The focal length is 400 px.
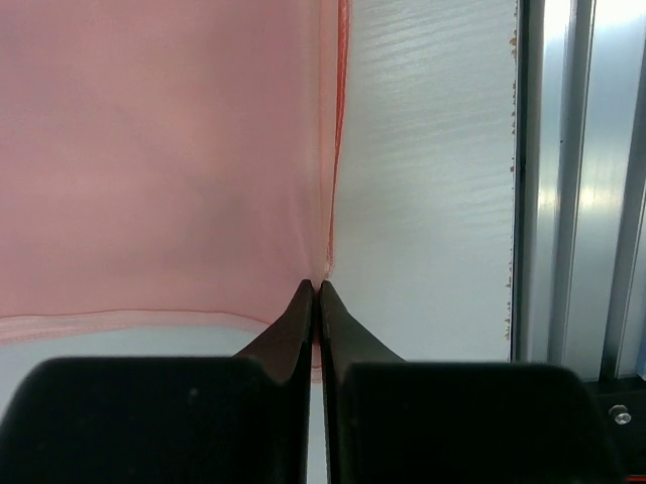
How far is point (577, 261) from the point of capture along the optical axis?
193 mm

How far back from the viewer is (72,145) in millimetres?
171

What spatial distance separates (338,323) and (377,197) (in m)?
0.09

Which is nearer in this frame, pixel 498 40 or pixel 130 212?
pixel 498 40

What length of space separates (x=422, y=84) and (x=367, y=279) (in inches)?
3.69

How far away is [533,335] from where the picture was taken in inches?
8.35

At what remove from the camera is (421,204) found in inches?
7.20

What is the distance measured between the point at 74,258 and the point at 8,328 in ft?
0.21

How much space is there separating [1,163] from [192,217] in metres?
0.09

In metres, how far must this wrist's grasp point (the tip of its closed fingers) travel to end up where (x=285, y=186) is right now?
0.06

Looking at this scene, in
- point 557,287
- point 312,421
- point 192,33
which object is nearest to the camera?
point 192,33

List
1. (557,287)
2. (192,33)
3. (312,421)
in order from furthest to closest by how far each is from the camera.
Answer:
(312,421) → (557,287) → (192,33)

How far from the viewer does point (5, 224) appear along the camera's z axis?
0.19m

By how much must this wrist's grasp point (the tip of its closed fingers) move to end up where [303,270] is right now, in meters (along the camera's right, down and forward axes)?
(-0.007, -0.005, 0.048)

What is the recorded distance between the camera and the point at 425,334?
8.41 inches

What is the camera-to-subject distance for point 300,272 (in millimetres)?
198

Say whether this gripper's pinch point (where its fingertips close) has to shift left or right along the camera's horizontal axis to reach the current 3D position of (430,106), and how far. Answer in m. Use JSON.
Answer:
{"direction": "right", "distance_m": 0.048}

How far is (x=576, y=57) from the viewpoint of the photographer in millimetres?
156

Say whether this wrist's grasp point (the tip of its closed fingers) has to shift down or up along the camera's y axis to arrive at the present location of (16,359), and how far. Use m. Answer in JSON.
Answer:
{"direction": "down", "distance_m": 0.047}

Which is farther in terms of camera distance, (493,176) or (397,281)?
(397,281)

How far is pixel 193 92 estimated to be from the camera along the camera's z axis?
161 millimetres

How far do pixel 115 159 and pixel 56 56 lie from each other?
0.04 metres

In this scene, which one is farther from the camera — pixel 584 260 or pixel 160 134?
pixel 584 260

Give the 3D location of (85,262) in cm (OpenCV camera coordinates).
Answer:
(-11.8, 0.9, 19.5)

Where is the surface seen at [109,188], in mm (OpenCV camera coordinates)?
(-97, -26, 179)

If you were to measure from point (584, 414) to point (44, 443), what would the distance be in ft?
0.14

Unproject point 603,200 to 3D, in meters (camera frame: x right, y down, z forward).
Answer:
(0.128, -0.020, 0.180)
